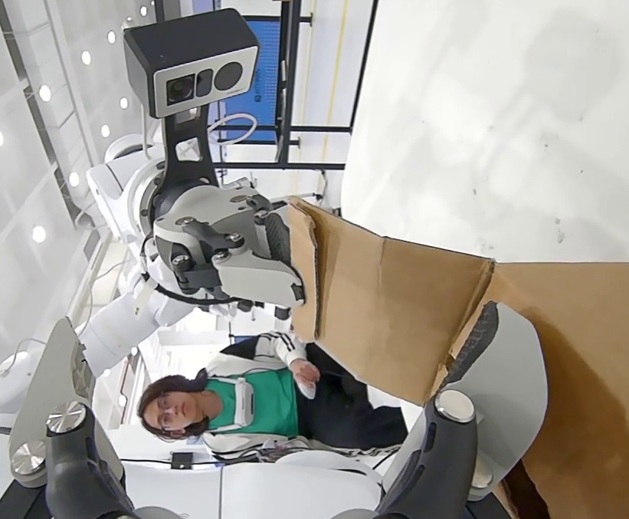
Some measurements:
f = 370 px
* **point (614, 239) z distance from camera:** 17 cm
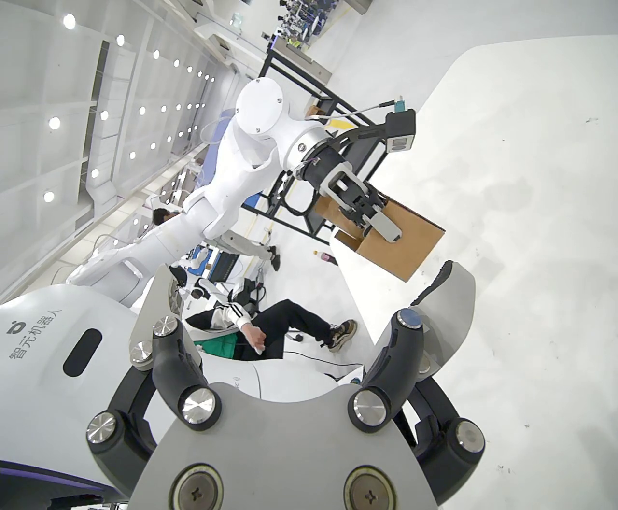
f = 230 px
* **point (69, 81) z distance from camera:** 284 cm
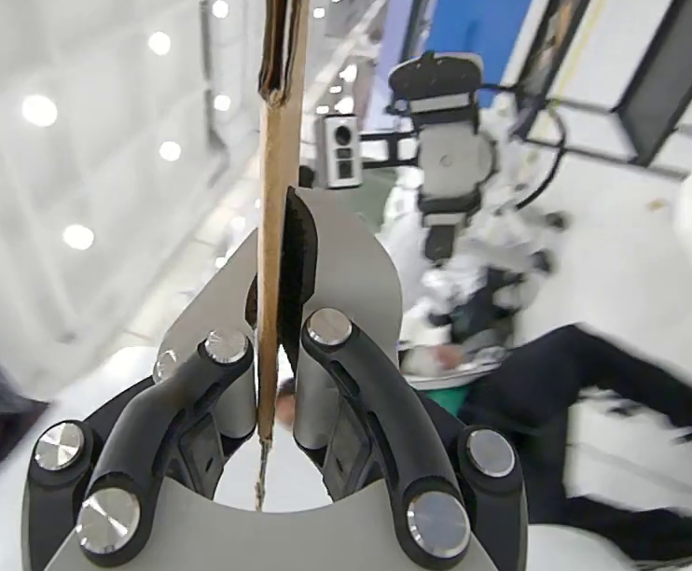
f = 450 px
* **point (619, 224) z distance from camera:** 211 cm
